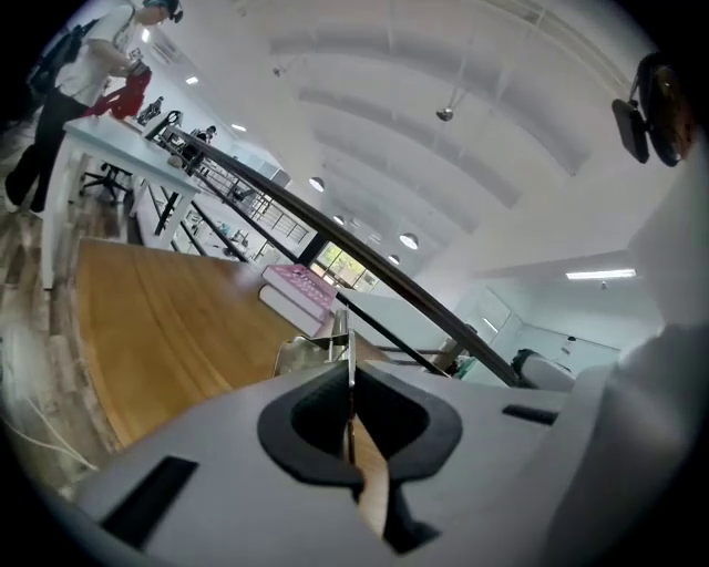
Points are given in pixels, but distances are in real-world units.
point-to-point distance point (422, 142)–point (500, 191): 1.73 meters
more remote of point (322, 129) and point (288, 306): Point (322, 129)
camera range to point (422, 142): 2.54 meters
